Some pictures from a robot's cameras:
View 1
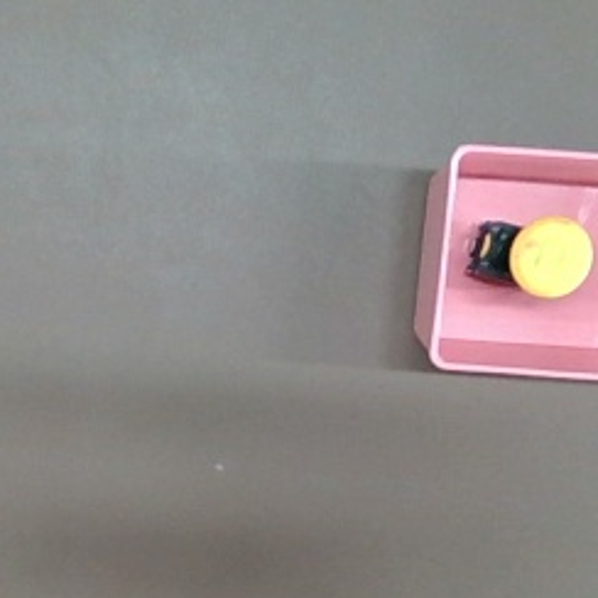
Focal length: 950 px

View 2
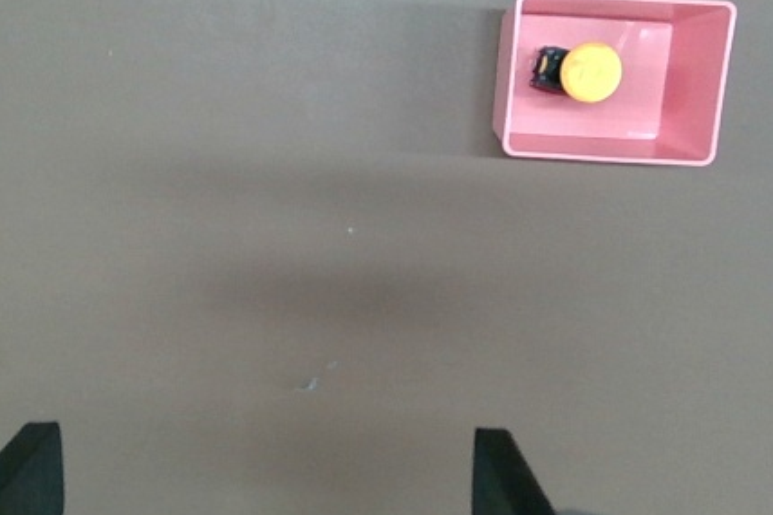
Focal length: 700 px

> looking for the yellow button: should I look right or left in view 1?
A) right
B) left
A) right
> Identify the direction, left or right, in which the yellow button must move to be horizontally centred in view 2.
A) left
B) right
A) left
